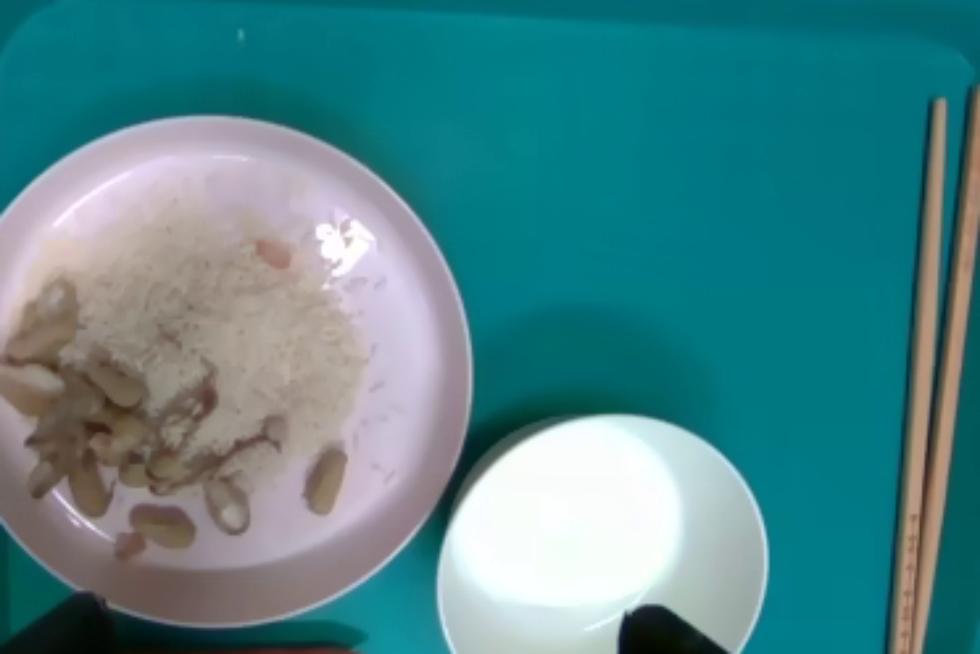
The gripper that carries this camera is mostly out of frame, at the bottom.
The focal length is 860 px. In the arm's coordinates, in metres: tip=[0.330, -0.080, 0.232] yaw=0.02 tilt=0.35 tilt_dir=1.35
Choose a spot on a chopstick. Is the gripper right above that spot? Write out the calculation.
Chopstick: pixel (928, 296)
Going straight down, the gripper lands at: (314, 357)
Offset right in the picture ≈ 0.245 m
Offset up in the picture ≈ 0.023 m
Picture right, in the arm's axes = (cos(yaw), sin(yaw)) = (cos(0.02), sin(0.02)) = (1.000, 0.020)
Picture up, in the arm's axes = (-sin(yaw), cos(yaw)) = (-0.020, 1.000)
Move = offset right × picture right + offset up × picture up = 0.245 × (1.000, 0.020) + 0.023 × (-0.020, 1.000) = (0.245, 0.028) m
Goal = tip + move = (0.330, -0.080) + (0.245, 0.028) = (0.575, -0.052) m
Length of the move = √(0.245² + 0.028²) = 0.247 m
Lined up (within 0.02 m)? 0.247 ≥ 0.02, so no
